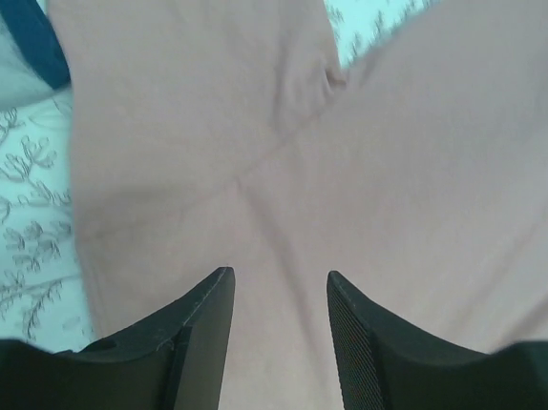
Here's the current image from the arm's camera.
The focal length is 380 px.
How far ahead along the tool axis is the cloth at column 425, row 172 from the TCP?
Approx. 15.6 cm.
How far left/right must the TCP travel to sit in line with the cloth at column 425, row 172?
Right 12.0 cm.
